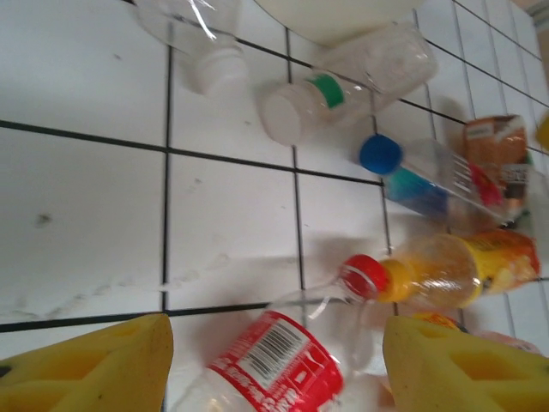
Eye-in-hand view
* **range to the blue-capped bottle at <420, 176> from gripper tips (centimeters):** 23.1
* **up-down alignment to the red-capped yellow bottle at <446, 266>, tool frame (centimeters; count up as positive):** -8.6
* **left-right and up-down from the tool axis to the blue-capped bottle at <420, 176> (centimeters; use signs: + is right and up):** [12.0, -2.9]
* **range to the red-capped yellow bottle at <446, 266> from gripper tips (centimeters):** 21.8
